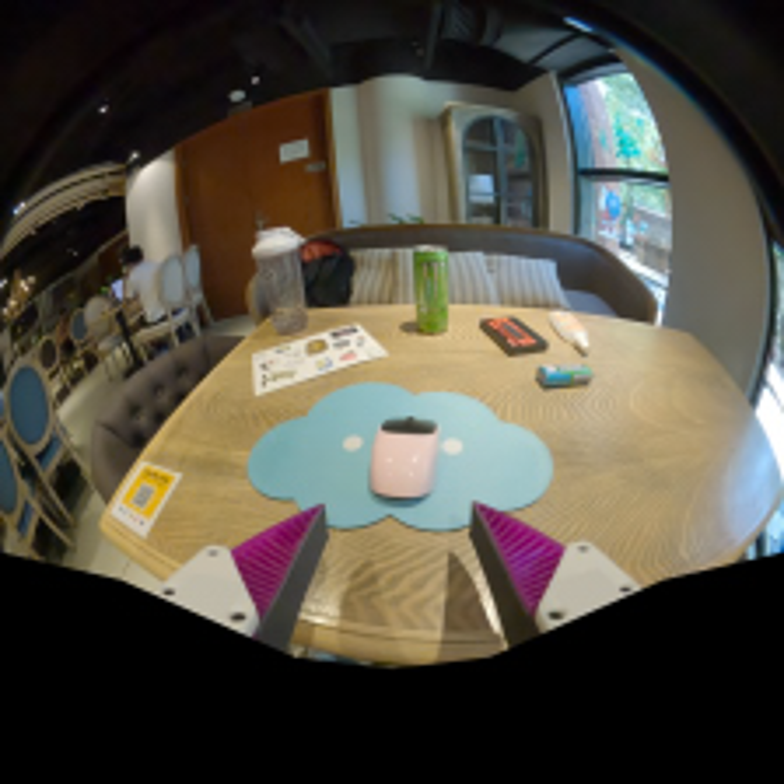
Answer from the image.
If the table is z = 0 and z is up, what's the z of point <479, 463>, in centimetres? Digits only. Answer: 0.0
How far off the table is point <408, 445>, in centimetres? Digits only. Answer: 3.4
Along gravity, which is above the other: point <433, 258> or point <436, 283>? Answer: point <433, 258>
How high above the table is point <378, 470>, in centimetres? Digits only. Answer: 2.7
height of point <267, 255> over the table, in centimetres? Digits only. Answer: 16.5
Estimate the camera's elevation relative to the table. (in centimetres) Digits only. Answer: 23.0
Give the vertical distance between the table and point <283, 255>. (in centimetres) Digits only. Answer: 15.8
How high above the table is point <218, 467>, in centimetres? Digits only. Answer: 0.0
